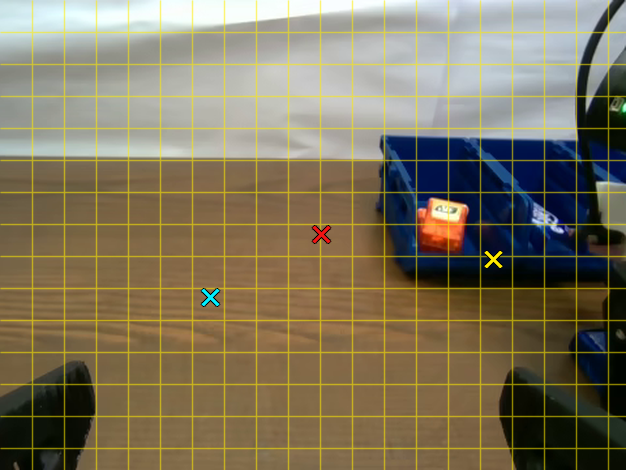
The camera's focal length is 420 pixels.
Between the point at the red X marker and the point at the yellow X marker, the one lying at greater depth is the point at the red X marker.
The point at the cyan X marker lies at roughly 35.8 cm from the camera.
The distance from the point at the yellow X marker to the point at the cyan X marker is 24.7 cm.
